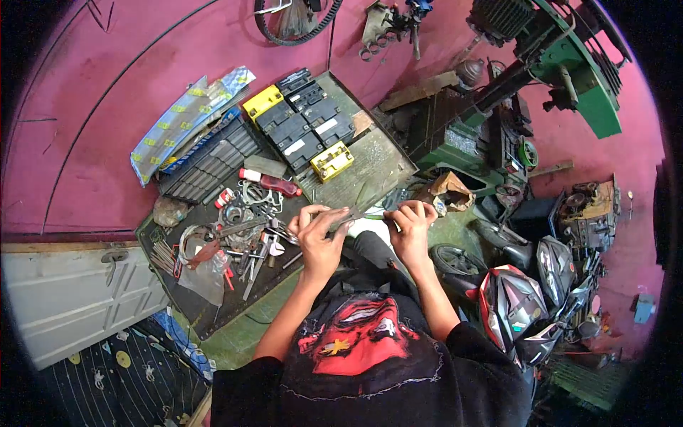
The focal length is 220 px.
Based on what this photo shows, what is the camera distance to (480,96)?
819mm

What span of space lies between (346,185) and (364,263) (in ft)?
0.81

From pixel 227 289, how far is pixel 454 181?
1145mm

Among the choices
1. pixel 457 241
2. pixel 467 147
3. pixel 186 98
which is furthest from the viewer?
pixel 457 241

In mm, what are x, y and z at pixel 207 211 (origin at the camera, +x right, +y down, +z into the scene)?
(-426, -11, 640)

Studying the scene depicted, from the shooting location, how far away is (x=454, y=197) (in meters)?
1.20

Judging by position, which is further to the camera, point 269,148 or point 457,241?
point 457,241

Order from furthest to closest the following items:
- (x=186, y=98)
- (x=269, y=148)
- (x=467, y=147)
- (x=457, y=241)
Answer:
(x=457, y=241) → (x=467, y=147) → (x=269, y=148) → (x=186, y=98)

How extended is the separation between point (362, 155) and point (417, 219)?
374 mm

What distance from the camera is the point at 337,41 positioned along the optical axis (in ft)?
1.80

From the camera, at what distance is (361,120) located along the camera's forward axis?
0.71 meters

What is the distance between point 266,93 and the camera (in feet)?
1.83

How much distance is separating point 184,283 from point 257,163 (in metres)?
0.50

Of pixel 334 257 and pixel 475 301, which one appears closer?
pixel 334 257

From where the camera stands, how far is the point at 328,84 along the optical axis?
710 mm

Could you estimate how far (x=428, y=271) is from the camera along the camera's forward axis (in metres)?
0.40

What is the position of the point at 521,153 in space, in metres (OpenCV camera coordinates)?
(0.976, -0.322, 0.808)

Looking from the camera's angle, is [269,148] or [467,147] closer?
[269,148]

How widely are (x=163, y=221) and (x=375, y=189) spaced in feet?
2.40

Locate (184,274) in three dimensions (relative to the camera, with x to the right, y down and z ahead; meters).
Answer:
(-0.535, 0.212, 0.621)

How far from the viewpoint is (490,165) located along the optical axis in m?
0.96

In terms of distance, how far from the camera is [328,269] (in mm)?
377

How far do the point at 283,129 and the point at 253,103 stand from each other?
0.426 feet
